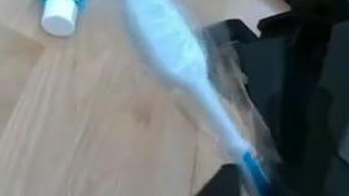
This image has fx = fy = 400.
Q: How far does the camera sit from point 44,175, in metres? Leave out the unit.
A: 0.250
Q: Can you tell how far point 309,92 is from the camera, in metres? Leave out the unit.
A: 0.129
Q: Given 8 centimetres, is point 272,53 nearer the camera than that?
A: Nope
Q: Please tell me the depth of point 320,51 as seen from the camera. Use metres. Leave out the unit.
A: 0.140
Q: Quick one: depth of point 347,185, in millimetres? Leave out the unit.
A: 106
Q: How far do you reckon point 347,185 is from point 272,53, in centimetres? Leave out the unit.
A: 5.4
